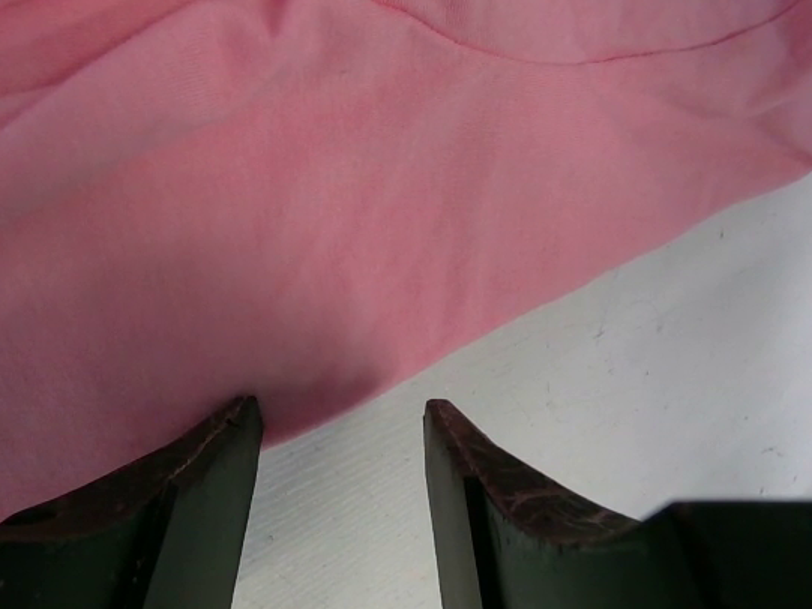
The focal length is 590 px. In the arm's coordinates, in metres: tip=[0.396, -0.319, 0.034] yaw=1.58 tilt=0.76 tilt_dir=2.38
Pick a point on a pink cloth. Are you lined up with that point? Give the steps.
Pink cloth: pixel (179, 195)
Spot straight below the gripper: (317, 395)
Error right in the image ≈ -0.031 m
Error up in the image ≈ 0.054 m
Image right, in the arm's axes = (cos(yaw), sin(yaw)) = (cos(1.58), sin(1.58)) = (-0.009, 1.000)
Image up, in the arm's axes = (-sin(yaw), cos(yaw)) = (-1.000, -0.009)
Move = error right × image right + error up × image up = -0.031 × (-0.009, 1.000) + 0.054 × (-1.000, -0.009) = (-0.054, -0.031) m
Target = tip + move = (0.396, -0.319) + (-0.054, -0.031) = (0.342, -0.350) m
Distance to move = √((-0.054)² + (-0.031)²) = 0.062 m
Lined up (within 0.02 m)? 0.062 ≥ 0.02, so no
